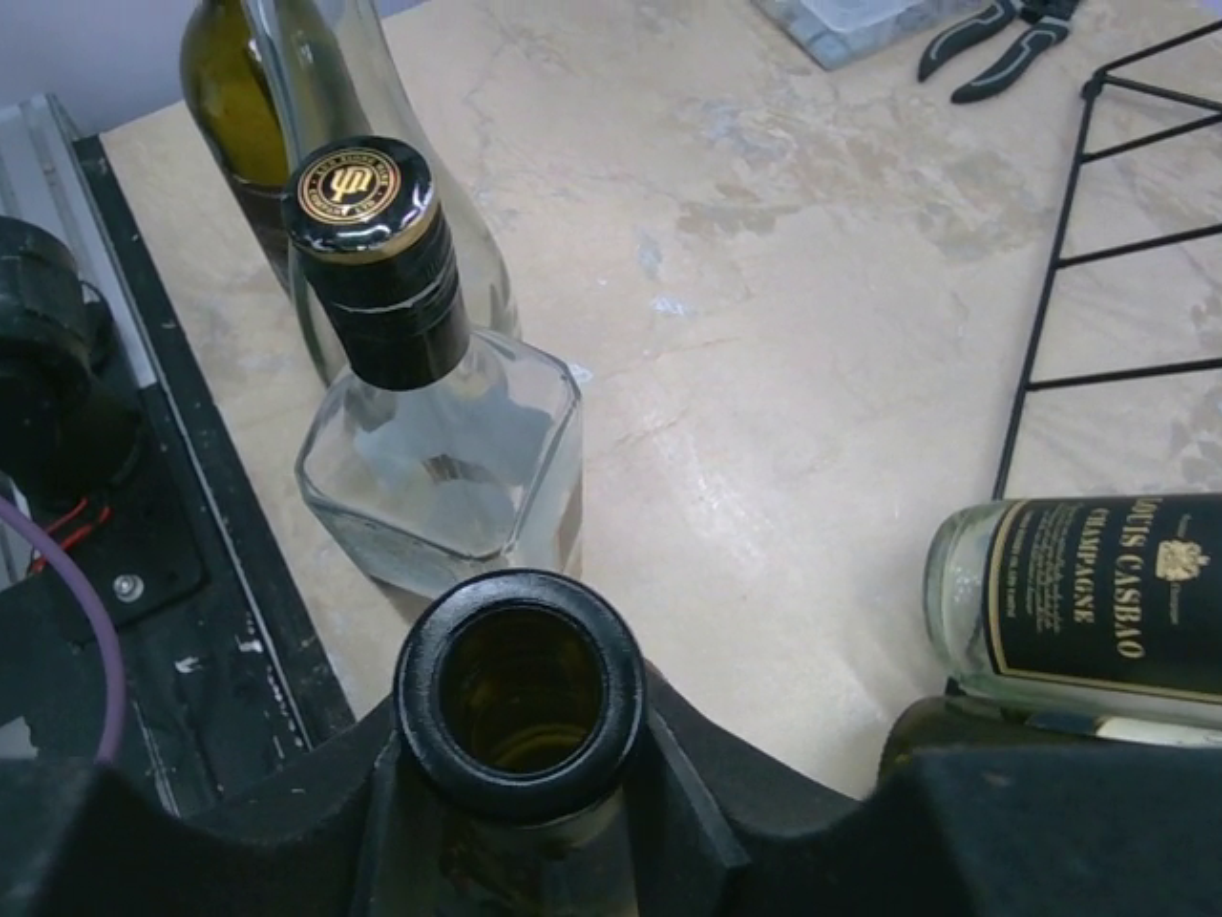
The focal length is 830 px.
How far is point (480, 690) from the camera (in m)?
0.115
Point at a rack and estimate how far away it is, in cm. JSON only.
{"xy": [1106, 77], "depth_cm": 52.2}
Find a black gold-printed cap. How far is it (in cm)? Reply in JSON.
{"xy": [365, 220], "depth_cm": 14.5}
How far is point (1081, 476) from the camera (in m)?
0.415
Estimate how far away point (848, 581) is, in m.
0.396
